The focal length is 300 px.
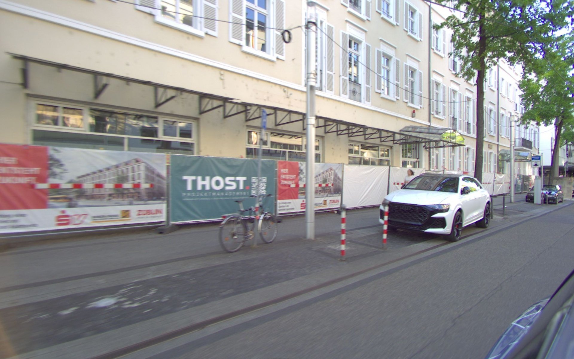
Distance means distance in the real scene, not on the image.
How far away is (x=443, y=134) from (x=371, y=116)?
5959 millimetres

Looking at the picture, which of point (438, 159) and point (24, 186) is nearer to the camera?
point (24, 186)

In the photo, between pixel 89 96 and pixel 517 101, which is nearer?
pixel 89 96

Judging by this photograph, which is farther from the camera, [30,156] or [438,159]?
[438,159]

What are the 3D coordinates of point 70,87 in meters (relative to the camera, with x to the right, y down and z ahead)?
(-4.97, -1.98, 6.93)

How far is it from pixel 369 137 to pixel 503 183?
19.8 m

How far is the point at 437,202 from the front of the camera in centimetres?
744

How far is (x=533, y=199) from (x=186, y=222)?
24.1 meters

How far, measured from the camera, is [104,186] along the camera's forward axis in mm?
6889

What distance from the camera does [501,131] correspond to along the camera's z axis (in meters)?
28.8

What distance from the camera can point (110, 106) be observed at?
24.9ft

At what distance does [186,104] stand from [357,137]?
27.0 ft

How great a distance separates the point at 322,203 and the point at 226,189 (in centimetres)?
419

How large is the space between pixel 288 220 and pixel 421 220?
4.11 m

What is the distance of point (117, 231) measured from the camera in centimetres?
745

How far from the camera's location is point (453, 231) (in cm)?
747

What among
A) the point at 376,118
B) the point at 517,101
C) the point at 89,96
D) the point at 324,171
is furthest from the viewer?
the point at 517,101

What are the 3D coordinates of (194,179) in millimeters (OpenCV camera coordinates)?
(-2483, 105, 8285)

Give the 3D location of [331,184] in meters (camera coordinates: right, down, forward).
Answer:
(1.90, 0.33, 11.73)

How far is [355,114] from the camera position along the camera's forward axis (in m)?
14.0

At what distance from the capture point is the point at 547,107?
873 inches

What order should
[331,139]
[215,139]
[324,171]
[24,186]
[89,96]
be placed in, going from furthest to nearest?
[331,139]
[324,171]
[215,139]
[89,96]
[24,186]

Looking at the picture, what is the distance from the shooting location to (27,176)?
20.1 feet
